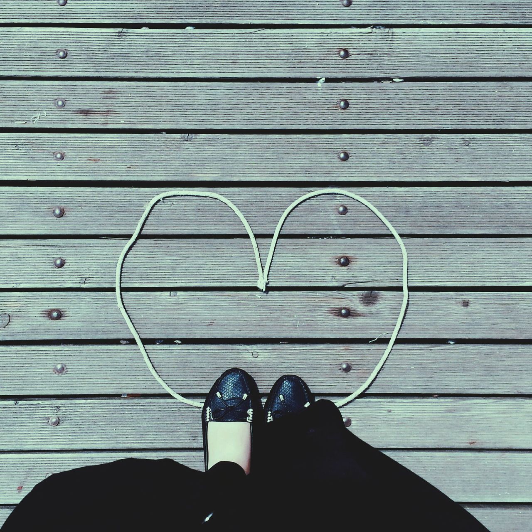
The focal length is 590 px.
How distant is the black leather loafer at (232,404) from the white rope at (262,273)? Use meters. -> Just about 0.224m.
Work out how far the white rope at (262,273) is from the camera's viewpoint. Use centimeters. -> The camera is 99.0cm from the white rope at (262,273).
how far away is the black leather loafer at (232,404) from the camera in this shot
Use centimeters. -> Looks like 98.1cm.
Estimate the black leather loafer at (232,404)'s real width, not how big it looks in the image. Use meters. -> Something like 0.100m.
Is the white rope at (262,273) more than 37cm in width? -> yep
